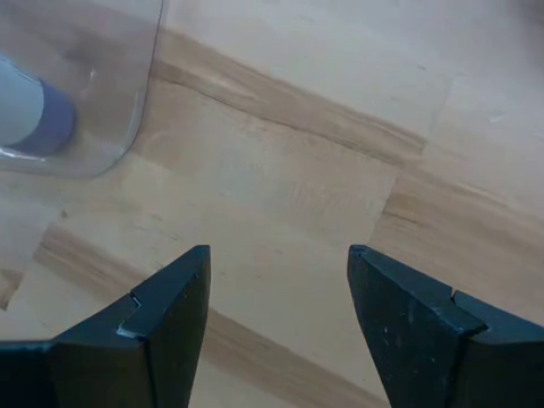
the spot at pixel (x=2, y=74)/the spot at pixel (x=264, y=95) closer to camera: The spot at pixel (x=2, y=74)
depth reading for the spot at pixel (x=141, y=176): 16.1 centimetres
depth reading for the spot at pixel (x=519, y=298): 14.4 centimetres
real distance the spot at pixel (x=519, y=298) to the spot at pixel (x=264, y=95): 12.9 centimetres
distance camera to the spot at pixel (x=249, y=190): 15.7 centimetres
